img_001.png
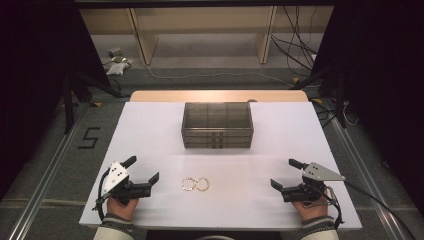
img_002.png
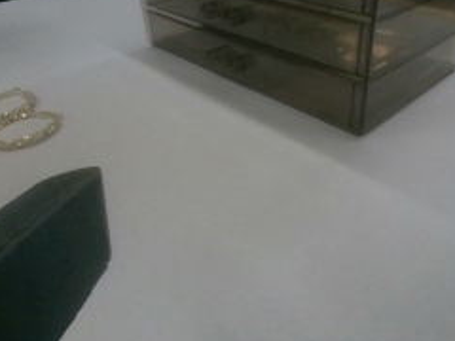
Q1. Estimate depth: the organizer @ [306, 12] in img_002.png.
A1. 22.9 cm.

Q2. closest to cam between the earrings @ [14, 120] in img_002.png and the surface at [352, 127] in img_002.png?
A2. The surface at [352, 127] in img_002.png.

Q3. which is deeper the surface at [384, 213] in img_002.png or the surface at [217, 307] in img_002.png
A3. The surface at [384, 213] in img_002.png.

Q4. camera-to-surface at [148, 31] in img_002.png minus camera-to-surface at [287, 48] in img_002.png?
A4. 12.4 cm.

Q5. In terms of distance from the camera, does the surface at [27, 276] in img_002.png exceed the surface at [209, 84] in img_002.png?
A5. No.

